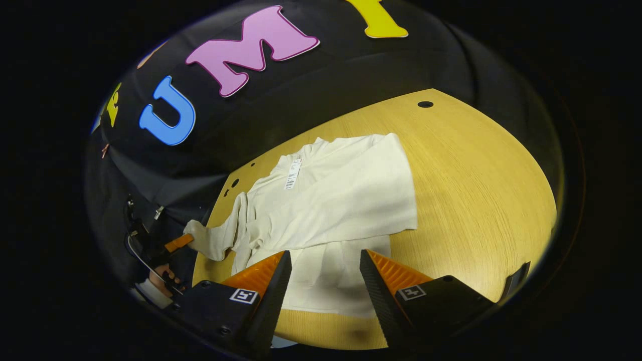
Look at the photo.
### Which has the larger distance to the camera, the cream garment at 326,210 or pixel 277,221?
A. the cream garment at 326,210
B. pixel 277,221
B.

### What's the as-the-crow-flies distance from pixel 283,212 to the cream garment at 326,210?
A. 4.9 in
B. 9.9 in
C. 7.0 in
A.

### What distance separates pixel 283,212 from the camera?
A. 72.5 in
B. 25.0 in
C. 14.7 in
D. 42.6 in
C.

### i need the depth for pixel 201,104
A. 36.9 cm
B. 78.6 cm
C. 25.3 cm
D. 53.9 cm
A.

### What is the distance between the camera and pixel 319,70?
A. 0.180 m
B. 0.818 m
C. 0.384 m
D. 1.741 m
C.

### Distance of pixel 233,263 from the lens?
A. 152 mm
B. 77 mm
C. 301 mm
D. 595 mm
C.

